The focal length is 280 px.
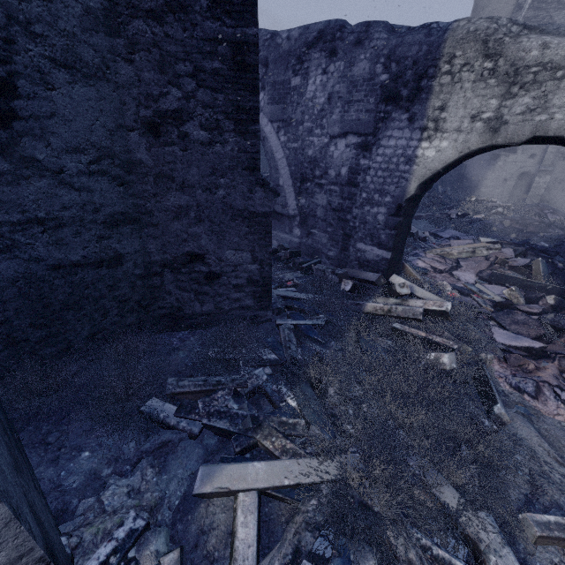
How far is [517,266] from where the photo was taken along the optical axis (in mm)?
6492

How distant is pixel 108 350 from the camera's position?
3.57m

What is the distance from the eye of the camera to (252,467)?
8.22 feet

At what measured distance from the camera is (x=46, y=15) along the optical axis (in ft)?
7.91

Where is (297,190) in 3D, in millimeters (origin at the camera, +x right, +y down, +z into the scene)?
(324, -2054, 6289)

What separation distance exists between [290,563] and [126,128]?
13.9 ft

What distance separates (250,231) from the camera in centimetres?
398

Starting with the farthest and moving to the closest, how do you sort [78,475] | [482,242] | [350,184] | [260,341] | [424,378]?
[482,242], [350,184], [260,341], [424,378], [78,475]

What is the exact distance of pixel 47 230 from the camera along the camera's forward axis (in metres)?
2.91

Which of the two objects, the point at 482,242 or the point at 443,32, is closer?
the point at 443,32

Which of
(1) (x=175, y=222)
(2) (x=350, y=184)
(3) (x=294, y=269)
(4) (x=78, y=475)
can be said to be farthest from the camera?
(3) (x=294, y=269)

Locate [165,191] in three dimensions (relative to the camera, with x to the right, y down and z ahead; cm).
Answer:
(-145, -113, 351)

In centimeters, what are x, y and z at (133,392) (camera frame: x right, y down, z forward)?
(-166, 122, 315)

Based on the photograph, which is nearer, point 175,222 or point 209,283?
point 175,222

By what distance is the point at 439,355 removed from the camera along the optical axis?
3658mm

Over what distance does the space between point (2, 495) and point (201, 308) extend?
10.7ft

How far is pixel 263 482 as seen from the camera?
7.89 feet

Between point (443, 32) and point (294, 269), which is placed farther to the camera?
point (294, 269)

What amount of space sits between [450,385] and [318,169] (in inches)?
177

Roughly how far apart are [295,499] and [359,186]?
15.8 ft

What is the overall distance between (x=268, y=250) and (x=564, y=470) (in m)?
4.04

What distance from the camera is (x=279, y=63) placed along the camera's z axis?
18.5 feet

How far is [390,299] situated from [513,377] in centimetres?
195
